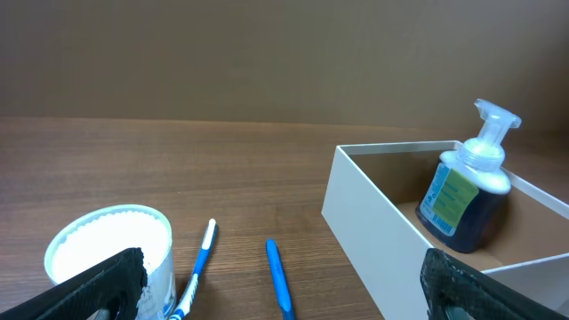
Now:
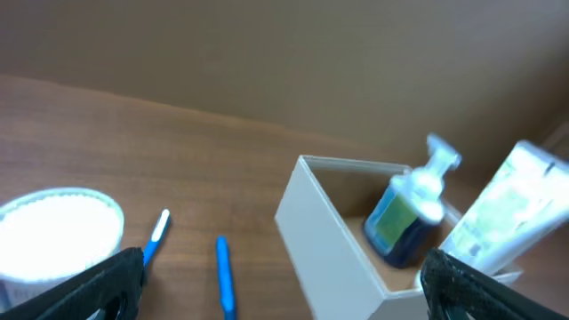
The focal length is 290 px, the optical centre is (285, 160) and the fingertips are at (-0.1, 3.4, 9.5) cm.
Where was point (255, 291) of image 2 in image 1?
[311, 289]
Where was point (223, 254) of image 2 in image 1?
[274, 256]
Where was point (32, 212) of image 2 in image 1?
[89, 232]
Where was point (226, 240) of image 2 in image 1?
[275, 242]
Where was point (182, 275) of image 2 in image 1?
[235, 279]
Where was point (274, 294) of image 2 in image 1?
[332, 291]
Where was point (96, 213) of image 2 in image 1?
[145, 226]
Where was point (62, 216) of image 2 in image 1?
[115, 232]
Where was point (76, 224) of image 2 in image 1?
[128, 238]
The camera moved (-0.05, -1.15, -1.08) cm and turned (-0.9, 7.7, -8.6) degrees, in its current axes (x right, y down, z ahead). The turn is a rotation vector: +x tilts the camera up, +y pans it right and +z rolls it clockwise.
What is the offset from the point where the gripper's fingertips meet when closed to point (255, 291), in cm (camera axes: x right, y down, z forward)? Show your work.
In image 1: (311, 289)
Lens distortion: small
Corrected for the turn = (311, 289) rotated by (0.9, -7.7, 8.6) degrees = (253, 283)
Shift in y = 283 − 291 = -8 px, too small to triangulate
Estimated depth ≈ 29.7 cm
Right of the camera = (x − centre x) × depth / focal length = (255 − 285) × 29.7 / 290 = -3.1 cm
Down from the camera = (y − centre y) × depth / focal length = (291 − 160) × 29.7 / 290 = 13.4 cm
Offset = (right, down, depth) − fingertips = (-3.1, 13.4, 29.7) − (-0.1, 3.4, 9.5) = (-3.0, 10.0, 20.2) cm
Is that point where the fingertips would close? no
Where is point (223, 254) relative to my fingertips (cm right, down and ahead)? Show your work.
In image 1: (274, 256)
Lens distortion: small
Corrected for the turn = (274, 256) rotated by (0.9, -7.7, 8.6) degrees = (221, 247)
Shift in y = 247 − 254 = -7 px, too small to triangulate
Estimated depth ≈ 30.8 cm
Right of the camera = (x − centre x) × depth / focal length = (223 − 285) × 30.8 / 290 = -6.6 cm
Down from the camera = (y − centre y) × depth / focal length = (254 − 160) × 30.8 / 290 = 10.0 cm
Offset = (right, down, depth) − fingertips = (-6.6, 10.0, 30.8) − (-0.1, 3.4, 9.5) = (-6.5, 6.6, 21.3) cm
Is that point where the fingertips would close? no
